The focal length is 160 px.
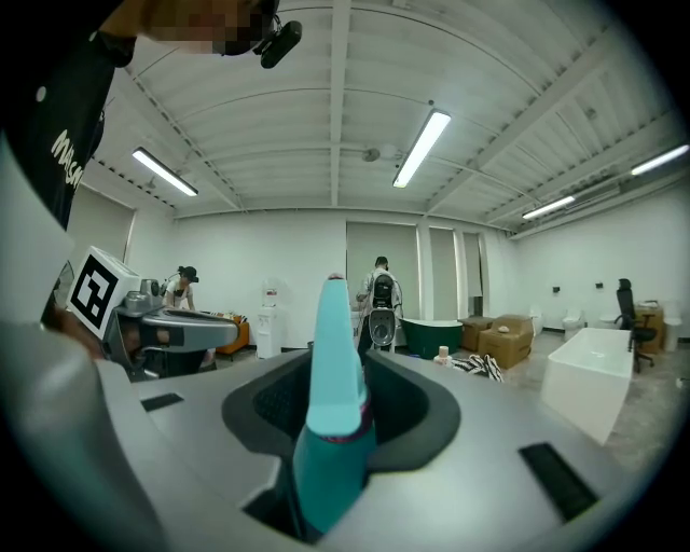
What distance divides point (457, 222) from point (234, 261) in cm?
493.6

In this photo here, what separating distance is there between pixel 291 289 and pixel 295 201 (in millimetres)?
1684

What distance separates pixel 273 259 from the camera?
2.886 m

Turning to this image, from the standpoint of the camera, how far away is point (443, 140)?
1.456 m

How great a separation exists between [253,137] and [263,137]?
0.390 feet

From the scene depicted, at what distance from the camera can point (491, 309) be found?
297.8 centimetres

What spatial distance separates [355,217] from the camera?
3119mm

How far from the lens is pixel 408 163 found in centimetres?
156.8

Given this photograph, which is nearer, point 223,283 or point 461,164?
point 461,164

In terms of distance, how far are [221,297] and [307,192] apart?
2608mm

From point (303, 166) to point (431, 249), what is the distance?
289.7 centimetres

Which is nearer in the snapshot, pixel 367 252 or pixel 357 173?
pixel 357 173

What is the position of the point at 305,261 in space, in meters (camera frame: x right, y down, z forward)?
(-0.741, -0.209, 2.919)

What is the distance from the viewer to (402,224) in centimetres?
328.1

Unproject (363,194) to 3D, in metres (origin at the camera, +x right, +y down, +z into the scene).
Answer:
(0.329, -1.466, 2.868)

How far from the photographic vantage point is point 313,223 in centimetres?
303.1

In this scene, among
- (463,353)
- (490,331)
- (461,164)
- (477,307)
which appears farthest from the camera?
(477,307)

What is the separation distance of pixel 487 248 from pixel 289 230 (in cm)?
451.2

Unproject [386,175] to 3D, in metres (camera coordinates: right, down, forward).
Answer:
(0.626, -1.523, 2.281)

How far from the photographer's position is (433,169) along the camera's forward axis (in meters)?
2.028

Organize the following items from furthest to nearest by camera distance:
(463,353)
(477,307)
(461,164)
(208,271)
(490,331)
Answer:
(477,307) → (208,271) → (463,353) → (490,331) → (461,164)

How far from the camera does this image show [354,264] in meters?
3.097

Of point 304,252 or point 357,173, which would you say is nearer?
point 357,173
